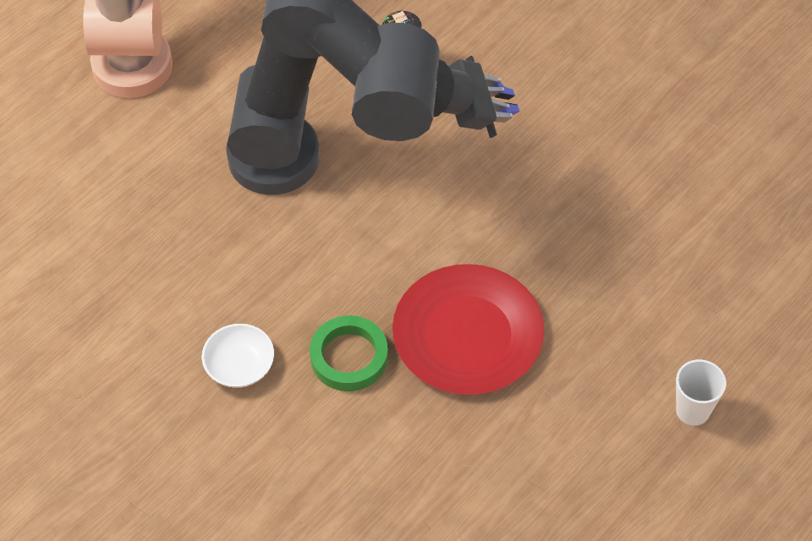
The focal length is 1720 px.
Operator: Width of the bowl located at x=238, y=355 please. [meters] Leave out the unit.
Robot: 0.10
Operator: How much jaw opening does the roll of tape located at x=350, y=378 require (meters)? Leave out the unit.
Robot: 0.11
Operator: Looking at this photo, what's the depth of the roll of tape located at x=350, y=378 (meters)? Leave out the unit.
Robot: 2.38
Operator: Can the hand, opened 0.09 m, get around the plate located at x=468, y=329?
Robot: No.
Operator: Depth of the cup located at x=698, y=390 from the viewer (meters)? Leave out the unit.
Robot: 2.37
